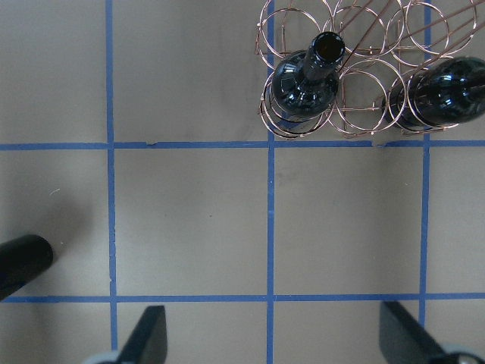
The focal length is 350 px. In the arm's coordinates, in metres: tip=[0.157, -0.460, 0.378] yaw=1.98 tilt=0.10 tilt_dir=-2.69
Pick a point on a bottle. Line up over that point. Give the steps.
Bottle: at (305, 77)
Going straight down, the gripper lands at: (254, 220)
Gap right in the image ≈ 0.049 m
Gap up in the image ≈ 0.160 m
Image right, in the arm's axes = (cos(yaw), sin(yaw)) = (cos(1.98), sin(1.98)) = (-0.398, 0.917)
Image up, in the arm's axes = (-sin(yaw), cos(yaw)) = (-0.917, -0.398)
Move = gap right × image right + gap up × image up = 0.049 × (-0.398, 0.917) + 0.160 × (-0.917, -0.398) = (-0.166, -0.019) m
New position = tip + move = (0.157, -0.460) + (-0.166, -0.019) = (-0.009, -0.479) m
Length of the move = √((-0.166)² + (-0.019)²) = 0.167 m
Lined up before moving (within 0.02 m)? 0.167 ≥ 0.02, so no
